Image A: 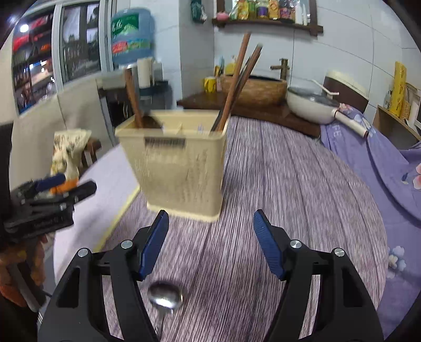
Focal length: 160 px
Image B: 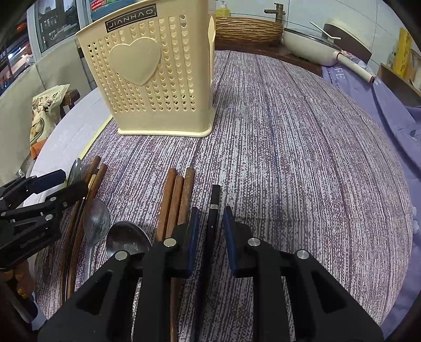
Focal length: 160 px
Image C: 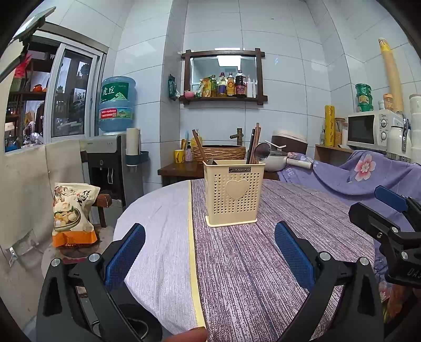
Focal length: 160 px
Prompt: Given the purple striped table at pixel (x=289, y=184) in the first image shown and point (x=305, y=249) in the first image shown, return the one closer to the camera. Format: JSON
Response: {"value": "point (x=305, y=249) in the first image shown"}

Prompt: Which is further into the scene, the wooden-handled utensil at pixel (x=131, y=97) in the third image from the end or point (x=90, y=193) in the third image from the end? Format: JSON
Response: {"value": "wooden-handled utensil at pixel (x=131, y=97) in the third image from the end"}

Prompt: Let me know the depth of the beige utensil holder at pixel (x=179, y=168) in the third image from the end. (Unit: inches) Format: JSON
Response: {"value_in": 7.7}

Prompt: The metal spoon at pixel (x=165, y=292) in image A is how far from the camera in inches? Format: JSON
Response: {"value_in": 5.8}

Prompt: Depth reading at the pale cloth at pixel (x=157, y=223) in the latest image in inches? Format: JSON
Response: {"value_in": 15.4}

